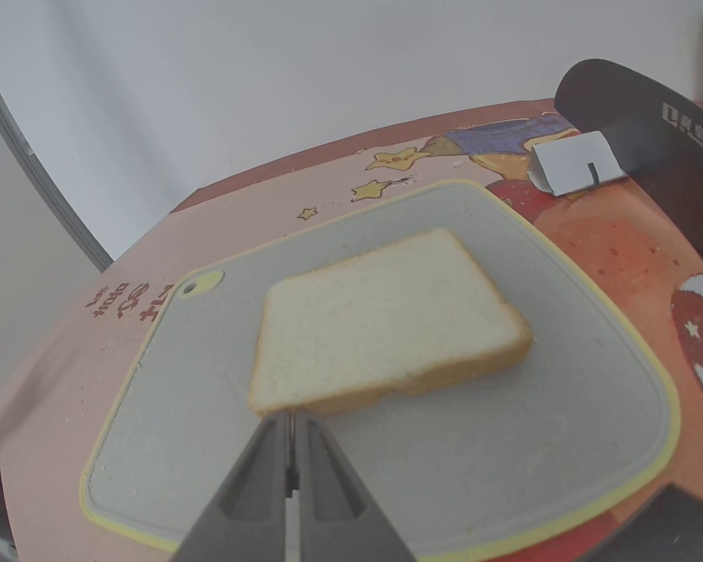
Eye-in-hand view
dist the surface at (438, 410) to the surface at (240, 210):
32 cm
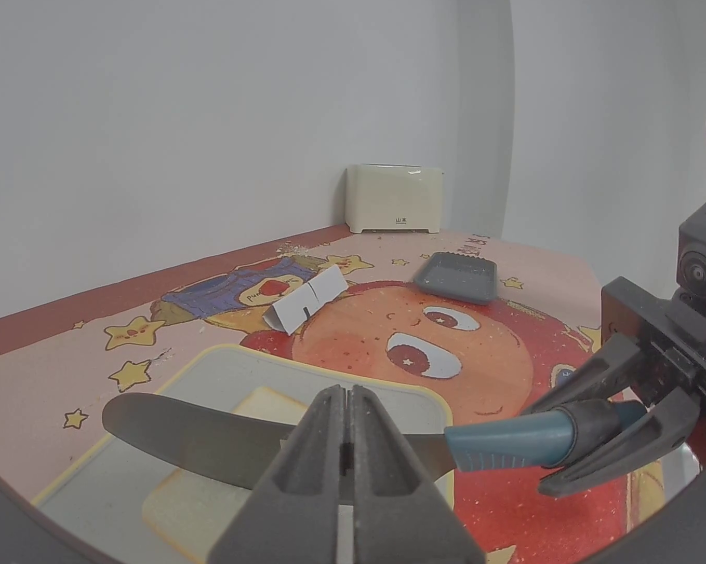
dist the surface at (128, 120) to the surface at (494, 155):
143 cm
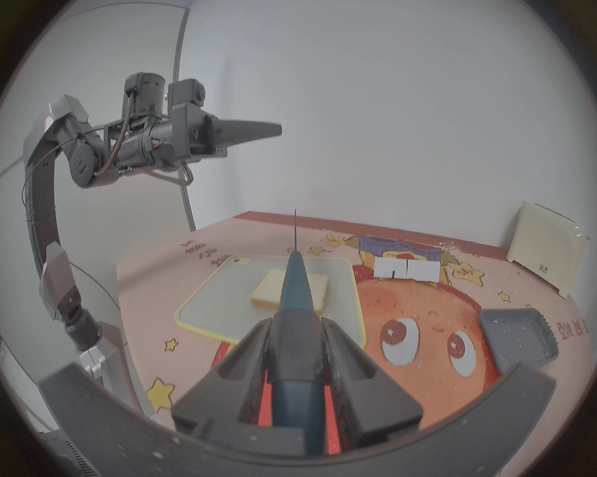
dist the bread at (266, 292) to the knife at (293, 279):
14 cm
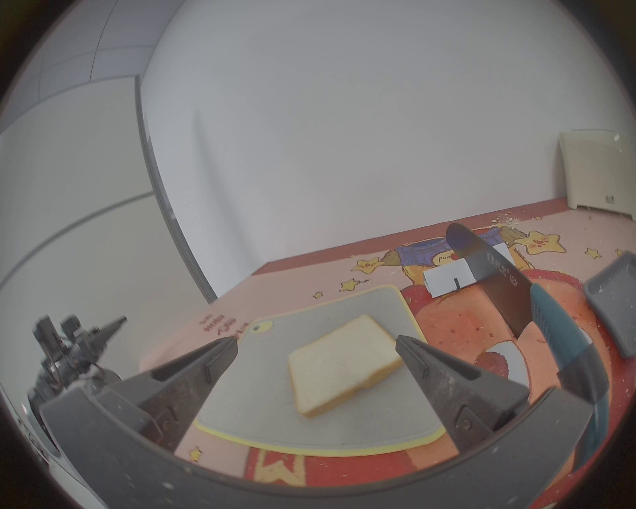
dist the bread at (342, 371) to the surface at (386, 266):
20 cm
